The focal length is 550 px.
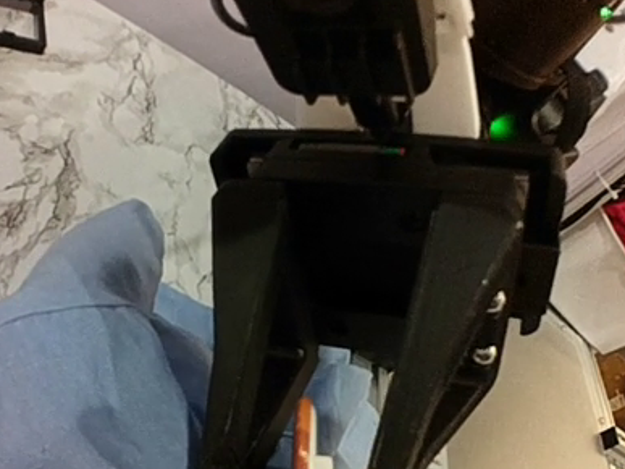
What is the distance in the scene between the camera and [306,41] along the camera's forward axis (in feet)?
0.37

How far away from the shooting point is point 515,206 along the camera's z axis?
4.78 inches

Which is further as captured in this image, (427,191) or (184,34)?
(184,34)

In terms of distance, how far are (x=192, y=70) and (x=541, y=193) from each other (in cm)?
45.0

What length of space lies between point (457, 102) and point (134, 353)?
0.12 metres

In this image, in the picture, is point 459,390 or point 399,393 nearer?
point 399,393

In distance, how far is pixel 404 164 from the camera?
138 millimetres

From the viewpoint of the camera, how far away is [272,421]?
13.4 centimetres

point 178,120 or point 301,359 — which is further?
point 178,120

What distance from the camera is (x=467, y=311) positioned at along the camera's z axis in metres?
0.11

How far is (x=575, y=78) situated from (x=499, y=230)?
159mm

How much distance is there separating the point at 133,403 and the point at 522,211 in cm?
9.8

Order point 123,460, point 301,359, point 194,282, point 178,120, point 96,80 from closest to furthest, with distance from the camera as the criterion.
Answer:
point 123,460 < point 301,359 < point 194,282 < point 96,80 < point 178,120

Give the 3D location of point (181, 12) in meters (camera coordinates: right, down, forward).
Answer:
(-0.144, -0.250, 0.574)

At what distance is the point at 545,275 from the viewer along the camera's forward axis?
0.514 ft

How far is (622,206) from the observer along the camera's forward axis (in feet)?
2.20

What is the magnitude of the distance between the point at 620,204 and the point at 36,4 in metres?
0.72

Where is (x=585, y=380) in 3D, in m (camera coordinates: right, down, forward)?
(0.417, 0.215, 0.749)

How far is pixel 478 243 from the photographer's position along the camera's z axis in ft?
0.39

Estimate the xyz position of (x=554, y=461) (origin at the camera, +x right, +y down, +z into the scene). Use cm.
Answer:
(27.8, 25.3, 54.9)

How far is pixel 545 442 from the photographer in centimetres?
55.7

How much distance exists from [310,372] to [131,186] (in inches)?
10.10

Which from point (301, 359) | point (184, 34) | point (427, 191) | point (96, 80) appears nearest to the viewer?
point (427, 191)
